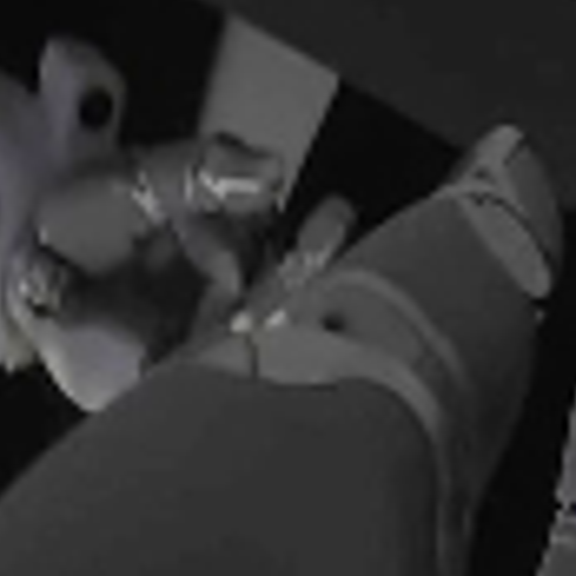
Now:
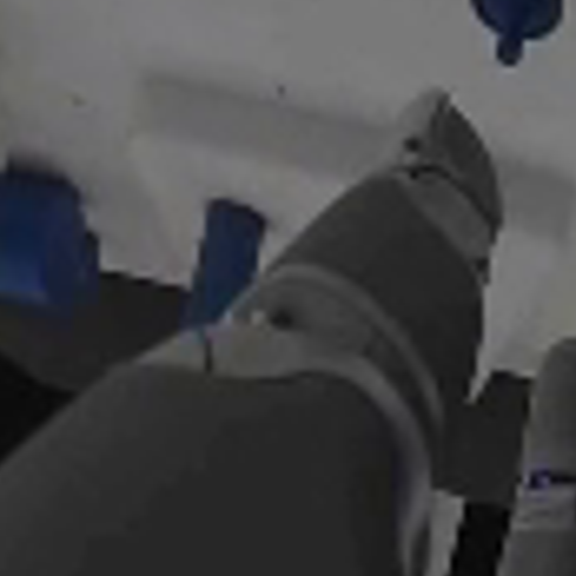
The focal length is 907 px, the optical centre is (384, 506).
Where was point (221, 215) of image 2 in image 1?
out of view
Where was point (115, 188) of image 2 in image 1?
out of view
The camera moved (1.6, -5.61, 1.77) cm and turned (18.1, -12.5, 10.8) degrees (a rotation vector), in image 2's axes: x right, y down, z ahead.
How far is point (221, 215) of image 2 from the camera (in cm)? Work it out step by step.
Same point in image 1: out of view, so can't triangulate
Depth: about 22.1 cm
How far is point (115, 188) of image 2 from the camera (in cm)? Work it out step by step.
Same point in image 1: out of view, so can't triangulate
Depth: about 26.9 cm
